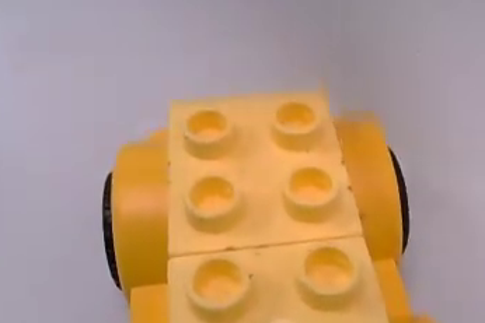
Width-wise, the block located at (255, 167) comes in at 1.2 inches.
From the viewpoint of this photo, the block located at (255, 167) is 3.7 inches away.
